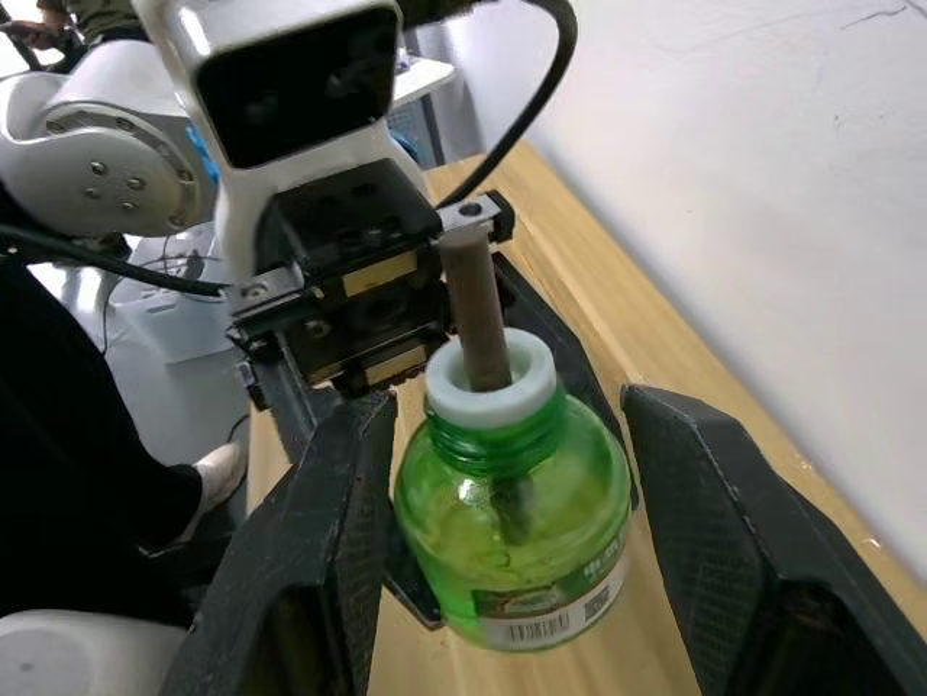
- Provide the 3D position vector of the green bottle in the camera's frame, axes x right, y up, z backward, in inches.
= 0.3, -0.9, -3.7
